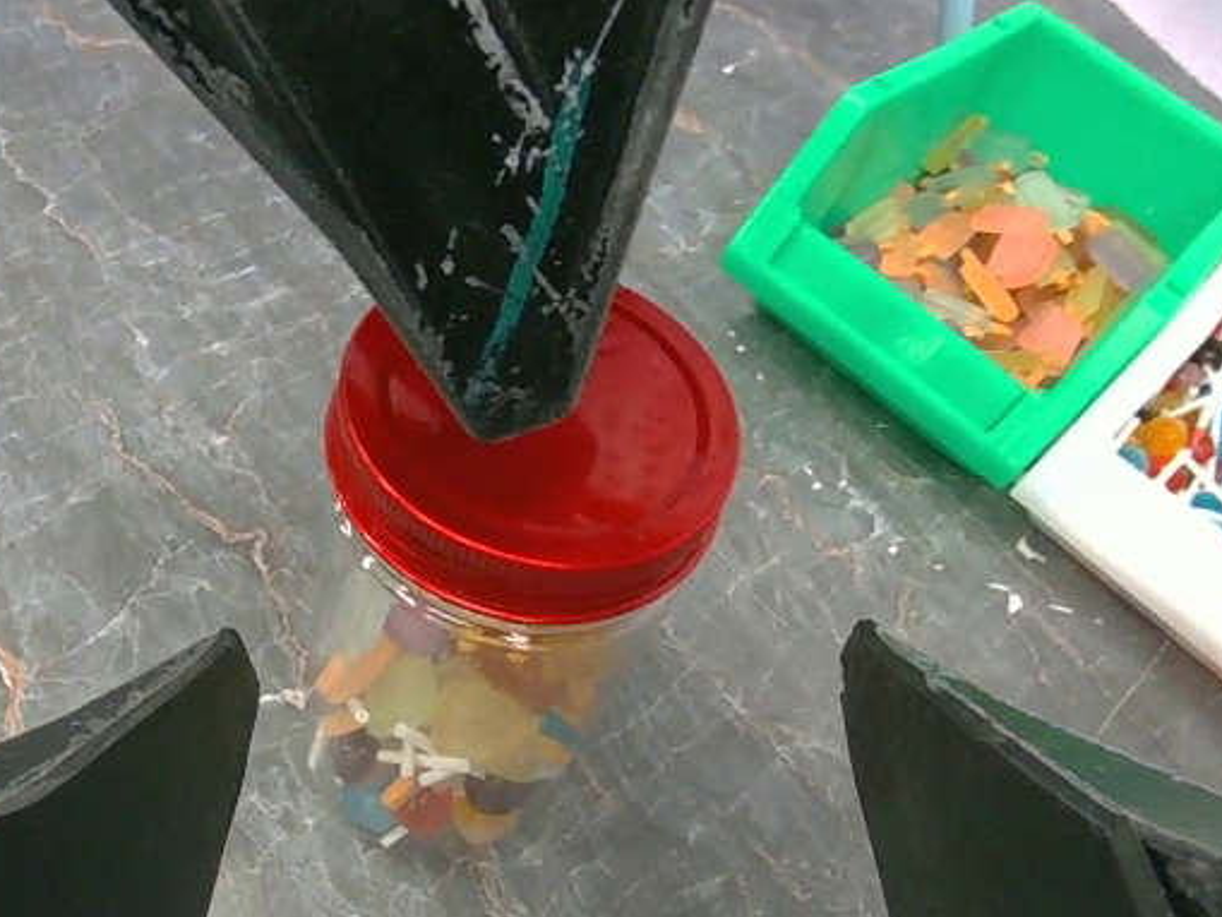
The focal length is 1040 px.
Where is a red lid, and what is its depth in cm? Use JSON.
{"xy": [550, 526], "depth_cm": 14.3}
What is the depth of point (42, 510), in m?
0.265
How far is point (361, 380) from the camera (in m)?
0.149
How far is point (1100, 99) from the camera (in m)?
0.397
